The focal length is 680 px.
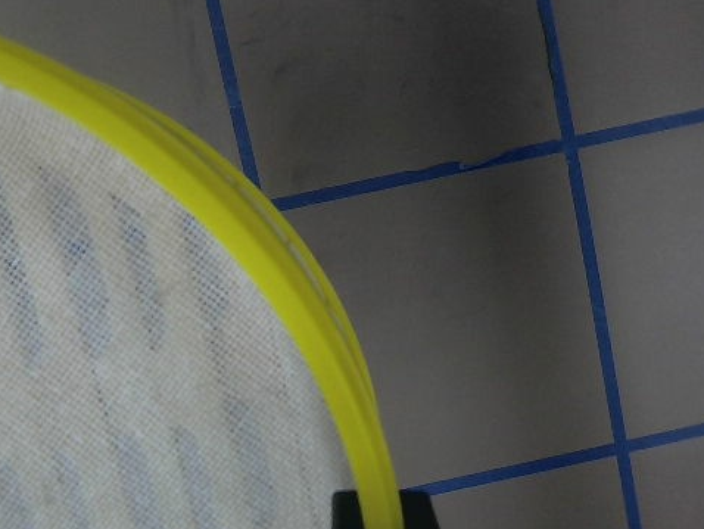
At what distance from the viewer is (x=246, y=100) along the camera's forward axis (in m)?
0.496

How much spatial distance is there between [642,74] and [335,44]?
22.9 centimetres

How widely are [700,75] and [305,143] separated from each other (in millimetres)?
298

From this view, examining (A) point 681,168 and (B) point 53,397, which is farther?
(A) point 681,168

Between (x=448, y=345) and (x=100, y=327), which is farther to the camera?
(x=448, y=345)

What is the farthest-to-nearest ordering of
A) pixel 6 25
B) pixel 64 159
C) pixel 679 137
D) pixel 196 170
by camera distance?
pixel 679 137
pixel 6 25
pixel 64 159
pixel 196 170

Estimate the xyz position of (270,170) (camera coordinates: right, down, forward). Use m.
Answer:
(-0.060, -0.069, 0.500)

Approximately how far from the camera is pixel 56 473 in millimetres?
161

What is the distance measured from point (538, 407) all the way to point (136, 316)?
43.0cm

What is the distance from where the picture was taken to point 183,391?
0.508 ft

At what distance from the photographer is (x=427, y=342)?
516mm

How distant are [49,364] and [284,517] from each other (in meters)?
0.065

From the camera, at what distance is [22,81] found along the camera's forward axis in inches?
4.43

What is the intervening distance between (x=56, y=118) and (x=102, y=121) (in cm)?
2.7

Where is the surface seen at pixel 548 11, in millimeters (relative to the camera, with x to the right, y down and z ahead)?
(143, -185, 504)

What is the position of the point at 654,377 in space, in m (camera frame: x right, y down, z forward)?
(0.232, 0.087, 0.528)

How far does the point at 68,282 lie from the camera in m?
0.150

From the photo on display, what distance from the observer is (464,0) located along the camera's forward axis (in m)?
0.500

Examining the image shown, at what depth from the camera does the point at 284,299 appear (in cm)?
12.1

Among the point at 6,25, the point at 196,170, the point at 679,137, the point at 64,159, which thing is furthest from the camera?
the point at 679,137

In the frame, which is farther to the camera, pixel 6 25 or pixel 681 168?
pixel 681 168

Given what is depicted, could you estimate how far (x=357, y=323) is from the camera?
20.14 inches

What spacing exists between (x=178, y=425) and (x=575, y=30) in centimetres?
45.5
